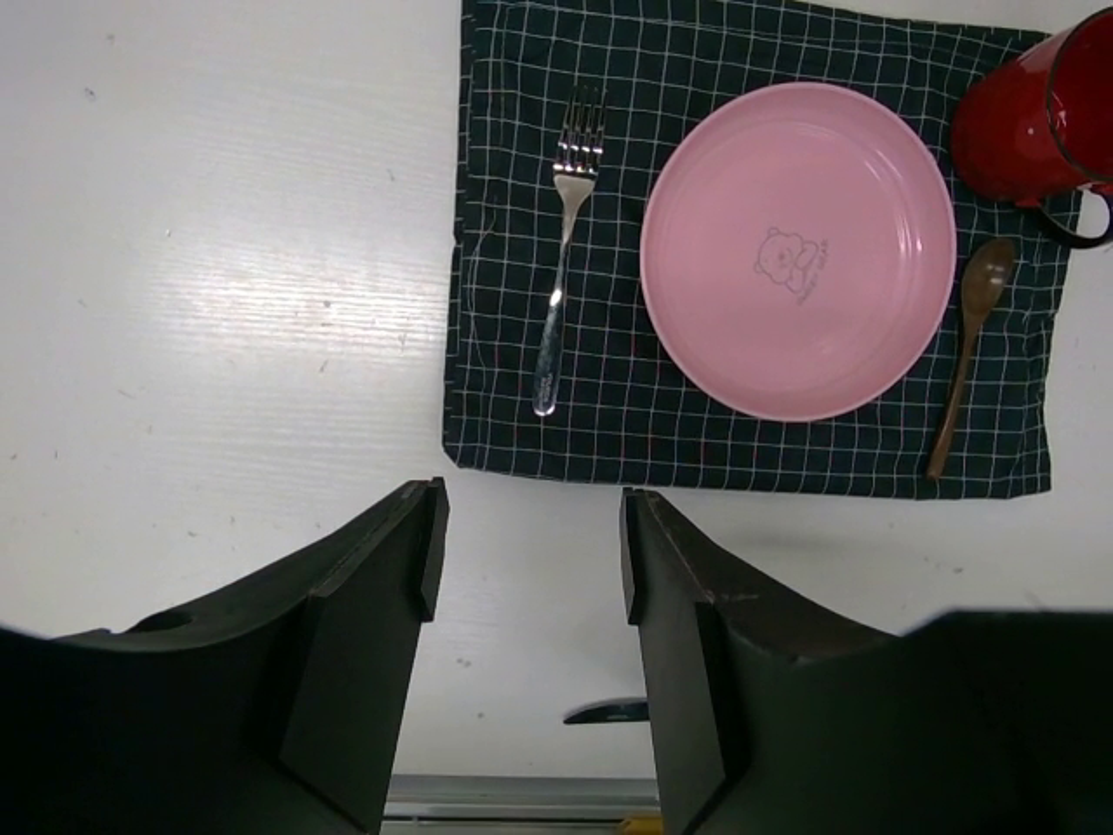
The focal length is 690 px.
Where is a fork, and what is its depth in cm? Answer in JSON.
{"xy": [581, 134], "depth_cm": 40.0}
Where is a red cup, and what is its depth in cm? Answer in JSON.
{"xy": [1033, 122], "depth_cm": 36.4}
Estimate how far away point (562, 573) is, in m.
0.451
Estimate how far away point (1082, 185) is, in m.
0.378
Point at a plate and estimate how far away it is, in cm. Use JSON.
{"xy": [797, 233], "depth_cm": 42.8}
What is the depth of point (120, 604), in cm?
42.2
